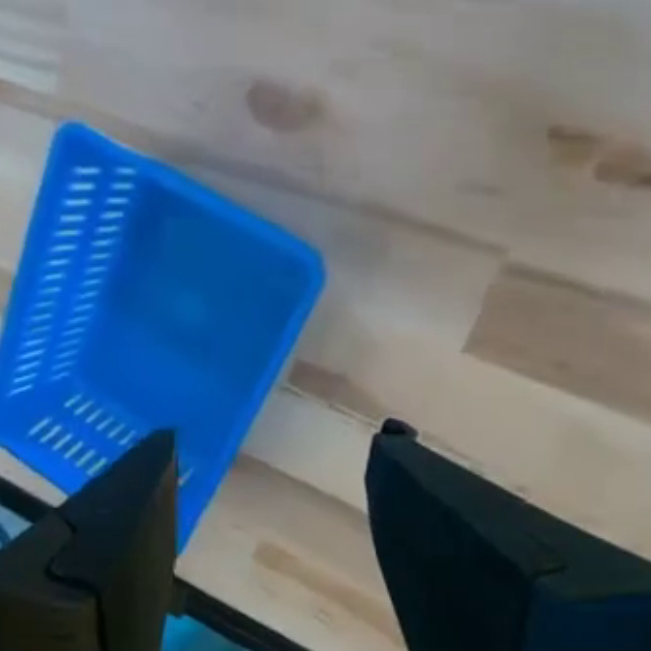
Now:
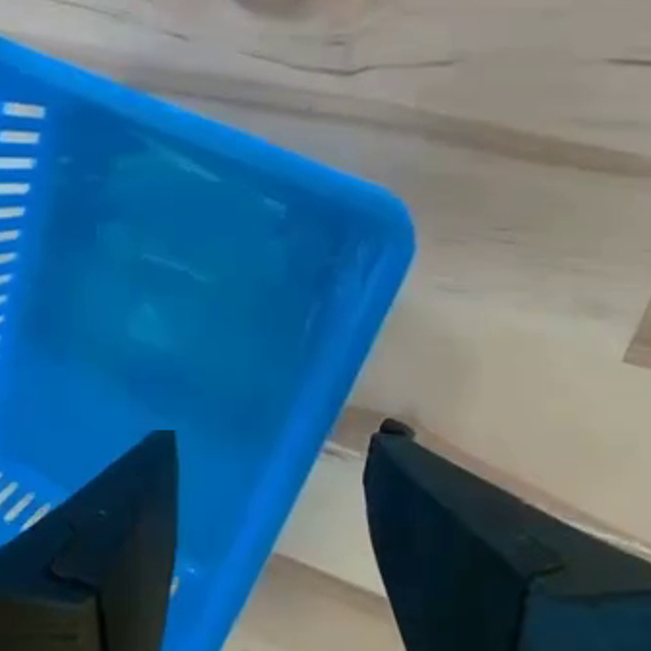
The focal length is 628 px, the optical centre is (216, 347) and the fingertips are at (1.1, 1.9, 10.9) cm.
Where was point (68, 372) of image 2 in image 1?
[132, 337]
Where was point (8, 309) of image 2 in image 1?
[98, 298]
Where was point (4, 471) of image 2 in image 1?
[87, 392]
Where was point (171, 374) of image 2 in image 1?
[190, 340]
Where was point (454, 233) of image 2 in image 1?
[369, 268]
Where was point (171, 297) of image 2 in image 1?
[189, 296]
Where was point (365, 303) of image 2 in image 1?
[296, 306]
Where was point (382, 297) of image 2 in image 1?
[305, 308]
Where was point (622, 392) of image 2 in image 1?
[460, 369]
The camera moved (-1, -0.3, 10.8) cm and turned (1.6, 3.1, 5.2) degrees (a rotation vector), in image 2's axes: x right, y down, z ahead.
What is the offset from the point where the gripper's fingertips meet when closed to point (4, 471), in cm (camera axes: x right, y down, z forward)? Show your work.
In image 1: (87, 392)
Lens distortion: small
Without the rotation = (87, 392) rotated by (-1.6, -3.1, -5.2) degrees = (56, 424)
Parallax in x = 56 − 4 = 52 px
Pixels from centre = 56 − 216 = -160 px
Depth = (focal length × move right − pixels from centre × move ahead) / parallax = (628 × (-1) − (-160) × 10.8) / 52 = (-628 − (-1728)) / 52 = 1100 / 52 = 21.2 cm
Right of the camera = (x − centre x) × depth / focal length = (4 − 216) × 21.2 / 628 = -7.2 cm
Down from the camera = (y − centre y) × depth / focal length = (471 − 347) × 21.2 / 628 = 4.2 cm
Offset = (right, down, depth) − fingertips = (-7.2, 4.2, 21.2) − (1.1, 1.9, 10.9) = (-8.3, 2.3, 10.3) cm
Between the fingers? no
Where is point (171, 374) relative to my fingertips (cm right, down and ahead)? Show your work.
In image 1: (190, 340)
Lens distortion: small, but the shift is too small to rely on once the turn is undone
Depth ≈ 18.5 cm
Right of the camera = (x − centre x) × depth / focal length = (171 − 216) × 18.5 / 628 = -1.3 cm
Down from the camera = (y − centre y) × depth / focal length = (374 − 347) × 18.5 / 628 = 0.8 cm
Offset = (right, down, depth) − fingertips = (-1.3, 0.8, 18.5) − (1.1, 1.9, 10.9) = (-2.4, -1.1, 7.6) cm
Between the fingers? no
